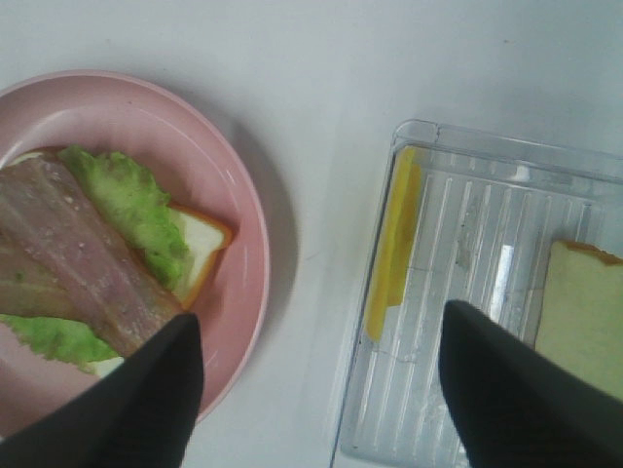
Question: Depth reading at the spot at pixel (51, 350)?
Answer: 264 millimetres

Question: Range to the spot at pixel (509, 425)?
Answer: 85 millimetres

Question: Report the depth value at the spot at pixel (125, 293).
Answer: 253 millimetres

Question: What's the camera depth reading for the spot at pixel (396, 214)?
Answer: 207 millimetres

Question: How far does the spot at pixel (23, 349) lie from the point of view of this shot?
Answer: 289 millimetres

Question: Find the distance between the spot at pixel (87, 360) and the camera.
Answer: 264 millimetres

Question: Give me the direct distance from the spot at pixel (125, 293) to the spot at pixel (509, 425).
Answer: 213 millimetres

